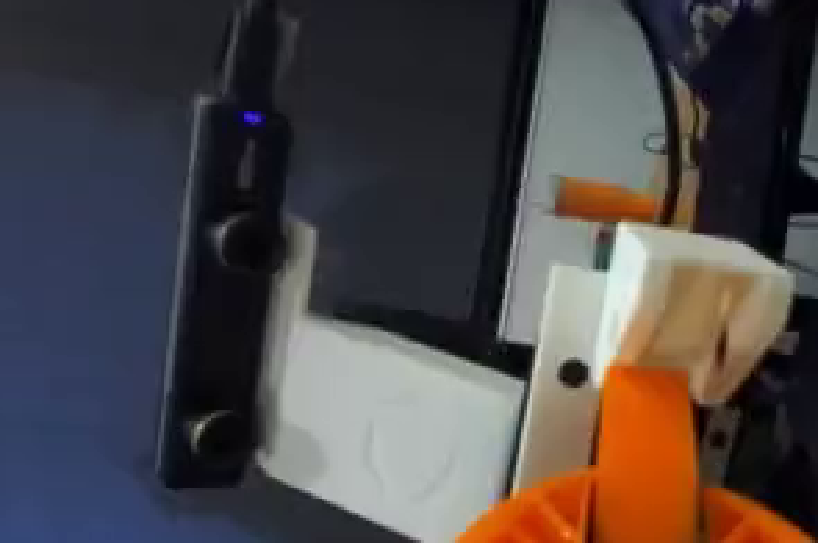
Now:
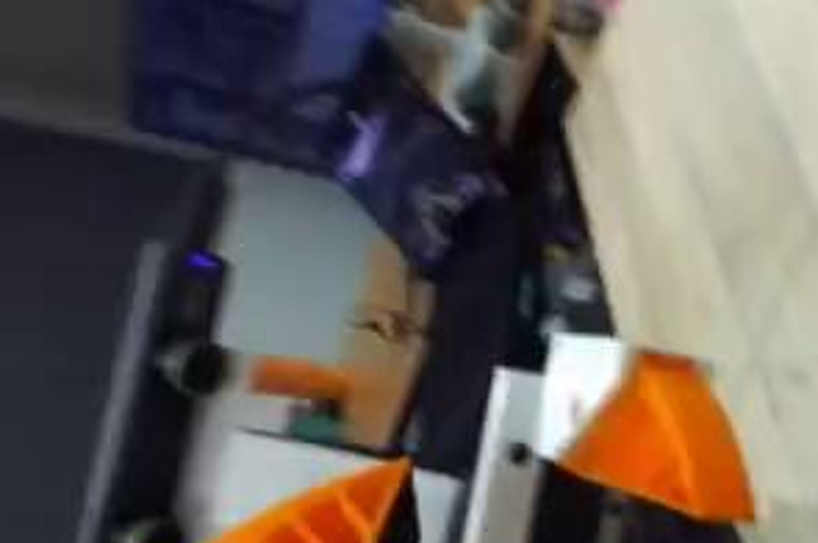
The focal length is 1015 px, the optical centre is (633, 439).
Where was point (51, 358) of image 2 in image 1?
[381, 179]
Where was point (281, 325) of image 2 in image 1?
[590, 148]
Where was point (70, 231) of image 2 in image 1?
[401, 53]
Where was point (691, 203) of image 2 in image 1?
out of view
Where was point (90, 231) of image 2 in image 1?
[418, 52]
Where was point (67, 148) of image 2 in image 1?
out of view
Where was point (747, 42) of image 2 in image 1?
out of view
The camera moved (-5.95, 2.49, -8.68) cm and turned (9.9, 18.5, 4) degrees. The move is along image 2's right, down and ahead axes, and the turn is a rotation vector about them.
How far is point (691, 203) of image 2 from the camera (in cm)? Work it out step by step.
Same point in image 1: out of view, so can't triangulate
Depth by eye ≈ 63.8 cm
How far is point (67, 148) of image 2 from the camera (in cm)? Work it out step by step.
Same point in image 1: out of view, so can't triangulate
Depth by eye ≈ 213.6 cm
